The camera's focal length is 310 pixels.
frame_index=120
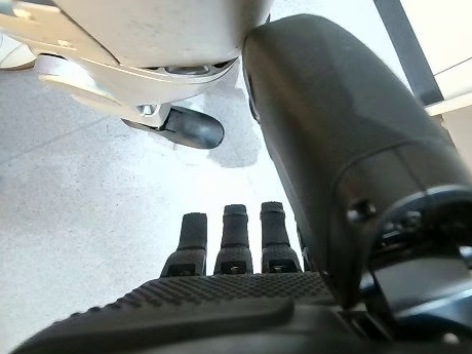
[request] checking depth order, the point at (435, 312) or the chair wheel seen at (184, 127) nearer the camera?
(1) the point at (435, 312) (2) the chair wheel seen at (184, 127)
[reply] 1
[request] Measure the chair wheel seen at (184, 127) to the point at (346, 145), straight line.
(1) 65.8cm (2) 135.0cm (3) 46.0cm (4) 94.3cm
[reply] 1
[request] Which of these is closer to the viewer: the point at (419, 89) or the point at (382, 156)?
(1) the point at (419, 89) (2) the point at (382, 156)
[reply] 2
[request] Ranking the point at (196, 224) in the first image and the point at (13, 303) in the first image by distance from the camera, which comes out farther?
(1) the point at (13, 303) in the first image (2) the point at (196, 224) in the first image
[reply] 1
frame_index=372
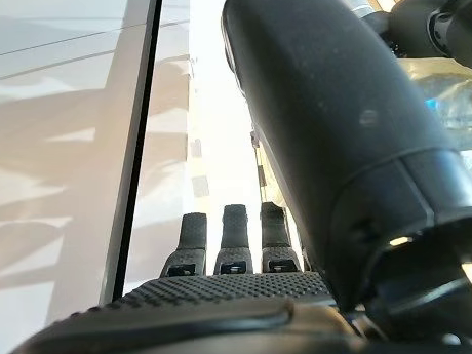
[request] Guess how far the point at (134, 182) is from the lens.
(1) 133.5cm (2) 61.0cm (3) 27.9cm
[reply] 3
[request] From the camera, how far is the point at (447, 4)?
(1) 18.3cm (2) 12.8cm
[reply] 2
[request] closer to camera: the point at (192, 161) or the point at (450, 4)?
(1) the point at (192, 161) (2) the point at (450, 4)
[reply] 2
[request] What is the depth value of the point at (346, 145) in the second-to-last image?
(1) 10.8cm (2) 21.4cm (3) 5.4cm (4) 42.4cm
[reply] 3
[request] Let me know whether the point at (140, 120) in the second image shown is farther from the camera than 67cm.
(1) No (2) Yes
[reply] 1
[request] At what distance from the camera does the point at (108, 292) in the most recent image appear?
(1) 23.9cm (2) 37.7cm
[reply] 1
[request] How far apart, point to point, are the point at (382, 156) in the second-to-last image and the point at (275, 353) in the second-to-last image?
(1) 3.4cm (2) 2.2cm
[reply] 1
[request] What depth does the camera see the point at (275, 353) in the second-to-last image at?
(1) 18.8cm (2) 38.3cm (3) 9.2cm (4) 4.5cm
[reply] 4
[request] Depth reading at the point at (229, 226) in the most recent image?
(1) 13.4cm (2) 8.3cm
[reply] 1
